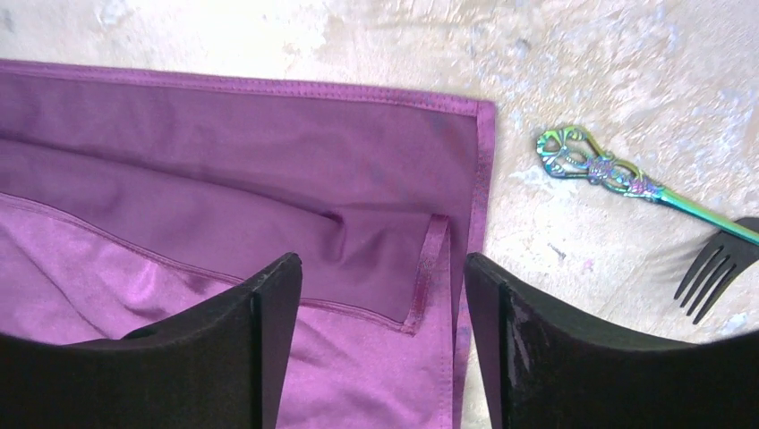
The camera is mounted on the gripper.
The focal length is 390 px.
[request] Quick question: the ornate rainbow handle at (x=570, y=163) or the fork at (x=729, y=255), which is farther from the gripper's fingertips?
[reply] fork
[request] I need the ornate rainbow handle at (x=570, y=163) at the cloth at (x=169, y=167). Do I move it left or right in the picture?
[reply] left
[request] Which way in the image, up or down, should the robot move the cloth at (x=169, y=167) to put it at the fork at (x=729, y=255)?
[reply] down
